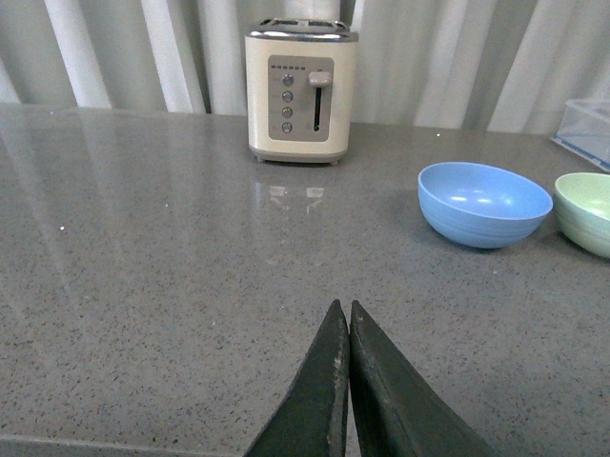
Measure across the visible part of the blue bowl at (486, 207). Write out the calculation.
True span ≈ 12.2 cm
Edge pixels: (419, 193), (542, 219)
Apparent span = √((542 - 419)² + (219 - 193)²) = 126 px
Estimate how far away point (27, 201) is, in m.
0.465
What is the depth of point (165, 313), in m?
0.317
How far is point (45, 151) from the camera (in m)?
0.600
